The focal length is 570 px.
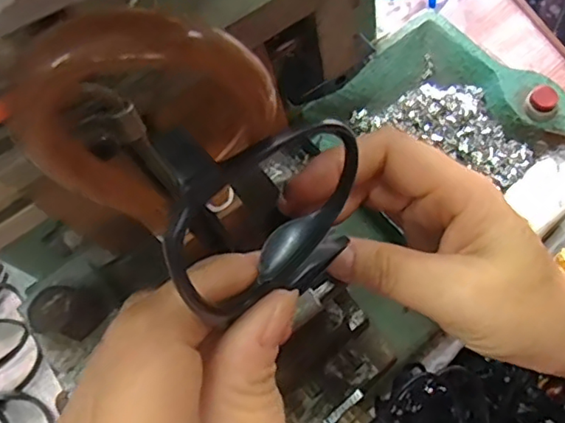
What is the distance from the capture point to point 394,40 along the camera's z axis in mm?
420

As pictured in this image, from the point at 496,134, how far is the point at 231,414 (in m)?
0.299

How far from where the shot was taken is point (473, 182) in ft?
0.719

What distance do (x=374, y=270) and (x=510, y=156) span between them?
20.7cm

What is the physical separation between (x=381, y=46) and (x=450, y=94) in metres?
0.066

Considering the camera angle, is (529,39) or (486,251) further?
(529,39)

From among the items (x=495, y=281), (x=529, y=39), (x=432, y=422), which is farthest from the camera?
(x=529, y=39)

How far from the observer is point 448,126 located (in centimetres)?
39.3

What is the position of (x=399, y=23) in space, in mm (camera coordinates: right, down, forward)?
(111, -179, 513)

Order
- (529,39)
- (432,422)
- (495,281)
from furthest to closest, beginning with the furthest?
1. (529,39)
2. (432,422)
3. (495,281)

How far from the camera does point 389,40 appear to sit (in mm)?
420

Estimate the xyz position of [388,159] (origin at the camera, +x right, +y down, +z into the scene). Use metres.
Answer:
(0.043, -0.021, 0.223)

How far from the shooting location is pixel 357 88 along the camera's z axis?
0.414 m

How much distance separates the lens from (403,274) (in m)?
0.219

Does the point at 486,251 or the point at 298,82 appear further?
the point at 298,82

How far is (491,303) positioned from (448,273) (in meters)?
0.020

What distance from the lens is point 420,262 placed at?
0.717ft

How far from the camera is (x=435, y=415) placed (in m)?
0.335

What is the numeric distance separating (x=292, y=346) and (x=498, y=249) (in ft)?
0.418

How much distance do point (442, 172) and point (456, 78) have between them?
8.58 inches

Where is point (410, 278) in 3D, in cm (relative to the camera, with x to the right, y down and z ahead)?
(5.0, 2.6, 21.8)

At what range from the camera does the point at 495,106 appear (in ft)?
1.281
